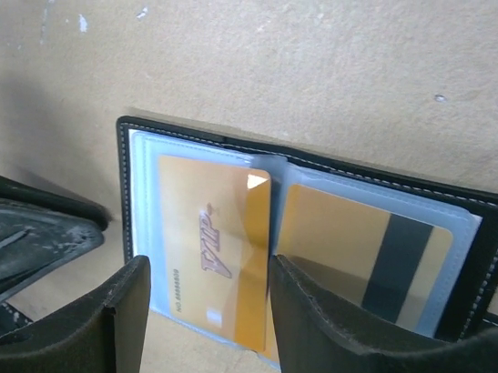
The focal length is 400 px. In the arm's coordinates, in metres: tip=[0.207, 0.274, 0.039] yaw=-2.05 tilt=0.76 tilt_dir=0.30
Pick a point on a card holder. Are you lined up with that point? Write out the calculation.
Card holder: pixel (459, 210)
Going straight down, the gripper lands at: (235, 244)
Error right in the image ≈ 0.075 m
Error up in the image ≈ 0.028 m
Image right, in the arm's axes = (cos(yaw), sin(yaw)) = (cos(-2.05), sin(-2.05)) = (-0.461, -0.887)
Image up, in the arm's axes = (-sin(yaw), cos(yaw)) = (0.887, -0.461)
Move = error right × image right + error up × image up = 0.075 × (-0.461, -0.887) + 0.028 × (0.887, -0.461) = (-0.010, -0.079) m
New position = tip + move = (0.207, 0.274) + (-0.010, -0.079) = (0.197, 0.195) m
Length of the move = √((-0.010)² + (-0.079)²) = 0.080 m
Lined up (within 0.02 m)? 0.080 ≥ 0.02, so no
